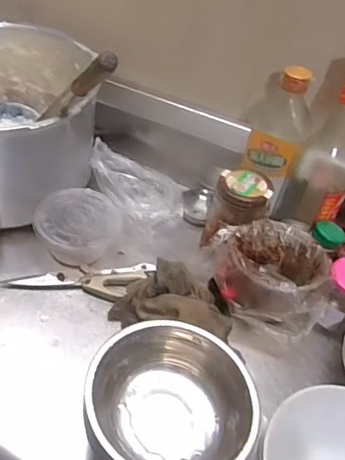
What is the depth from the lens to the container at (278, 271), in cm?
60.1
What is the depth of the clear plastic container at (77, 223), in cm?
65.9
